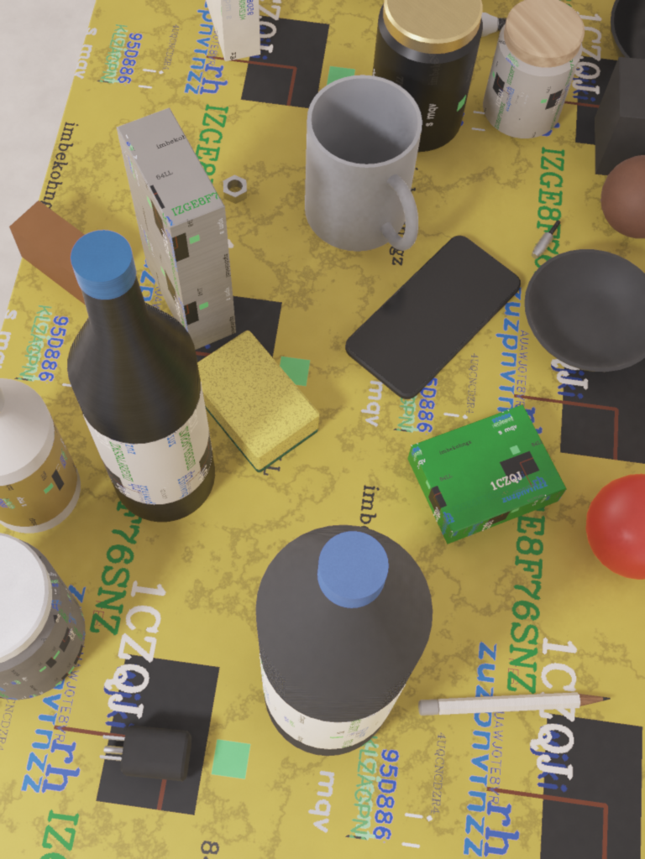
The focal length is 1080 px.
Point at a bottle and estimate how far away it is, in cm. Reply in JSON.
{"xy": [138, 387], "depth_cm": 60.6}
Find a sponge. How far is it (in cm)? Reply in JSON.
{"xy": [255, 402], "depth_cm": 79.6}
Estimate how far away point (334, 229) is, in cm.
86.9
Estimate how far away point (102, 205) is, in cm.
90.1
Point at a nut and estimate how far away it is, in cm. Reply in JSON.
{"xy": [232, 184], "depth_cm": 90.8}
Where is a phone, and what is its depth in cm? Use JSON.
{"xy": [432, 316], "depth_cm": 85.9}
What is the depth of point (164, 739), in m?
0.702
